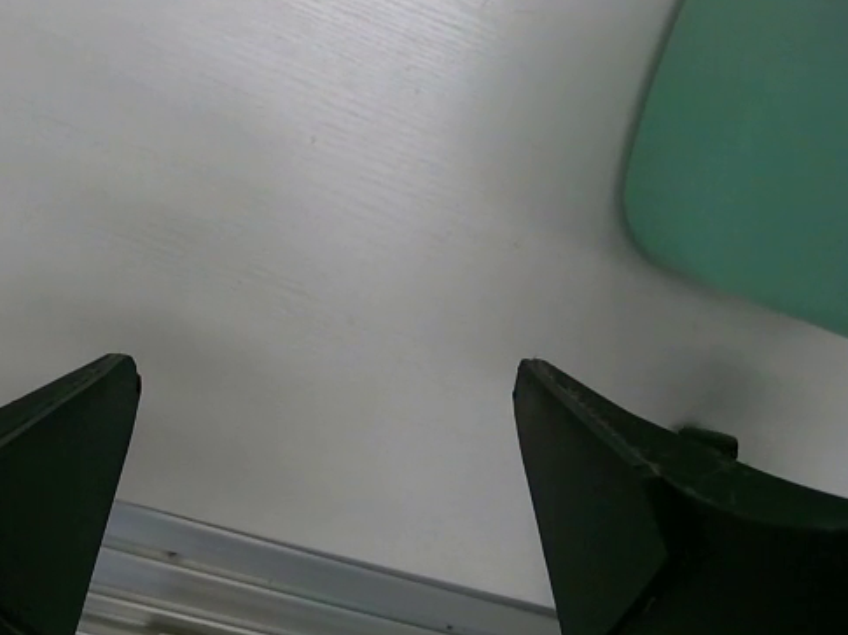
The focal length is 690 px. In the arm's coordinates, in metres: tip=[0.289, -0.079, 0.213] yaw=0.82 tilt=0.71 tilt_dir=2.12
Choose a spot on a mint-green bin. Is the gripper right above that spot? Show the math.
Mint-green bin: at (773, 179)
Where the gripper would land: (248, 249)
Error right in the picture ≈ 0.191 m
Error up in the picture ≈ 0.037 m
Picture right, in the arm's axes = (cos(yaw), sin(yaw)) = (cos(0.82), sin(0.82)) = (0.682, 0.731)
Picture up, in the arm's axes = (-sin(yaw), cos(yaw)) = (-0.731, 0.682)
Move = error right × picture right + error up × picture up = 0.191 × (0.682, 0.731) + 0.037 × (-0.731, 0.682) = (0.103, 0.165) m
Goal = tip + move = (0.289, -0.079) + (0.103, 0.165) = (0.392, 0.086) m
Distance to move = √(0.103² + 0.165²) = 0.195 m
Lined up (within 0.02 m)? 0.195 ≥ 0.02, so no
